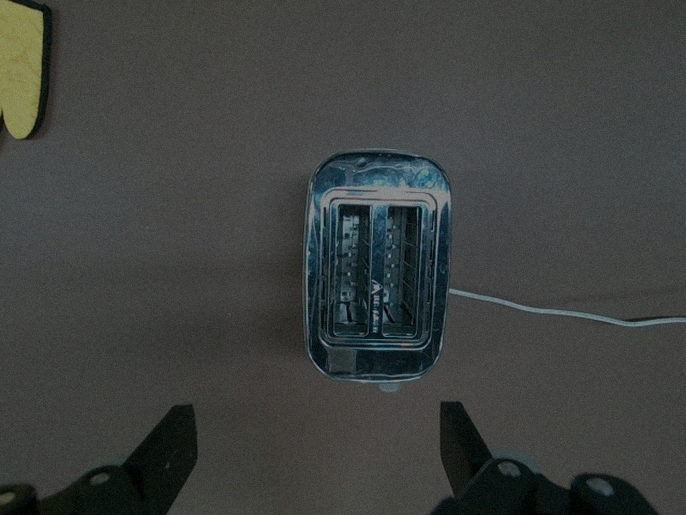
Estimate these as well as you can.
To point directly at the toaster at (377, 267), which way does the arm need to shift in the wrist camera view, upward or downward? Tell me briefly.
Should be up.
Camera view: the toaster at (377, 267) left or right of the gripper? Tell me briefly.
Looks like right.
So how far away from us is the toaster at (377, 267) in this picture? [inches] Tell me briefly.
Looks like 17.3 in.
